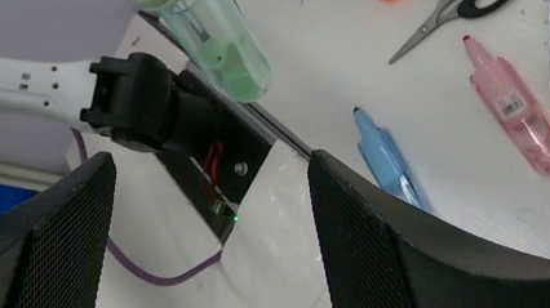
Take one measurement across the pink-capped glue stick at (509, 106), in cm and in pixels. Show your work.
Physical size ≈ 2.6 cm
Edge pixels: (496, 116), (531, 92)
Size in the image = √((531 - 496)² + (116 - 92)²) = 42 px
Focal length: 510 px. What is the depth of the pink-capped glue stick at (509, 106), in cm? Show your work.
Depth = focal length · physical size / size in the image = 510 · 2.6 / 42 = 31.6 cm
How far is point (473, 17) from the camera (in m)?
0.375
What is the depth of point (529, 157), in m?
0.316
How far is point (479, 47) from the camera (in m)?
0.360
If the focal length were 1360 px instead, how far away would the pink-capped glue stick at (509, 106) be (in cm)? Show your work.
Depth = focal length · physical size / size in the image = 1360 · 2.6 / 42 = 84.2 cm
